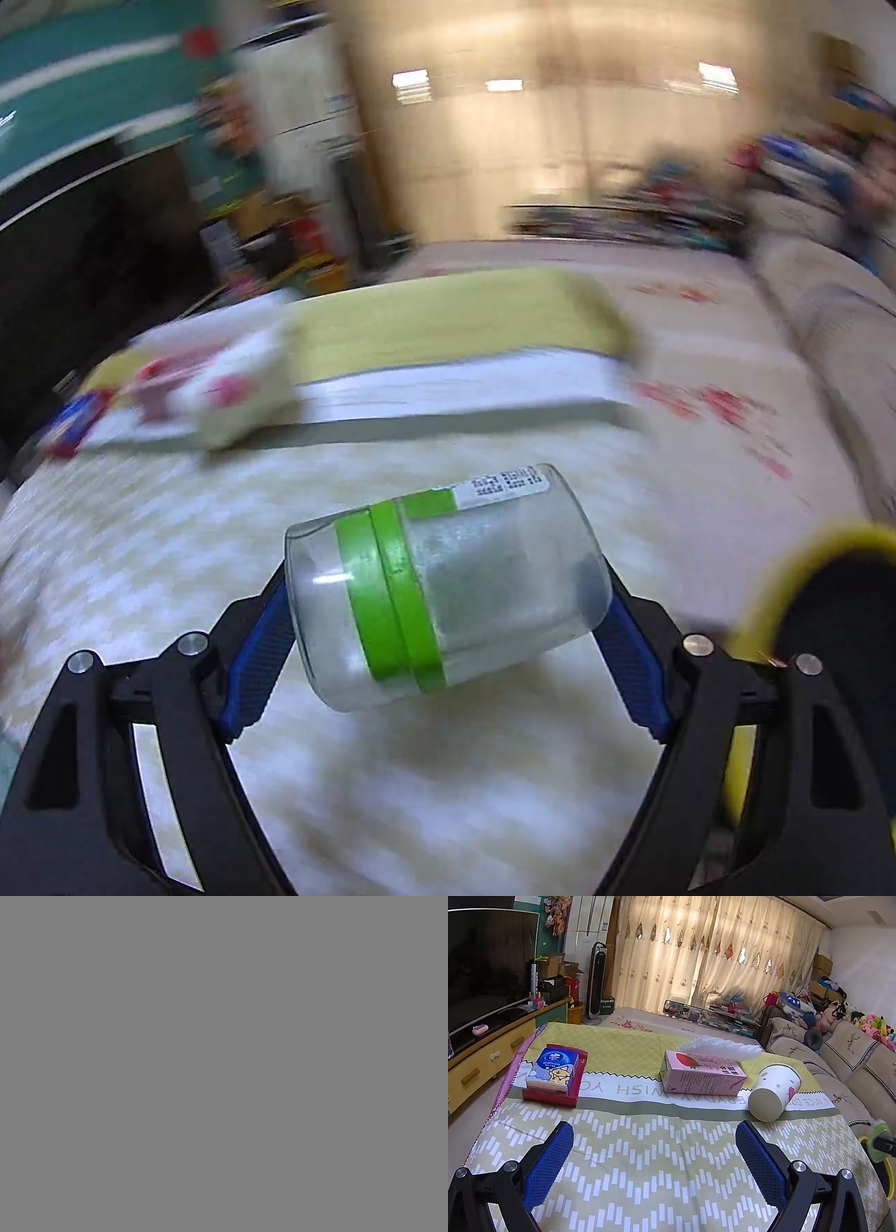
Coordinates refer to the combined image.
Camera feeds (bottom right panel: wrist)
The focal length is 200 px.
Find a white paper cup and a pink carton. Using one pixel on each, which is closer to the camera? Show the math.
White paper cup: at (773, 1092), depth ≈ 22.1 cm
Pink carton: at (701, 1073), depth ≈ 25.2 cm
Depths: 22.1 < 25.2
Closer to the camera: white paper cup
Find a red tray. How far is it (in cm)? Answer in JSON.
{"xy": [579, 1071], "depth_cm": 25.8}
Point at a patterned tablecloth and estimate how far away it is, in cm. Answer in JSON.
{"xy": [641, 1180], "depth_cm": 15.8}
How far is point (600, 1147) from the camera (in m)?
0.18
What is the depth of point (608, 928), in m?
2.03
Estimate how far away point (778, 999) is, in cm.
200.8
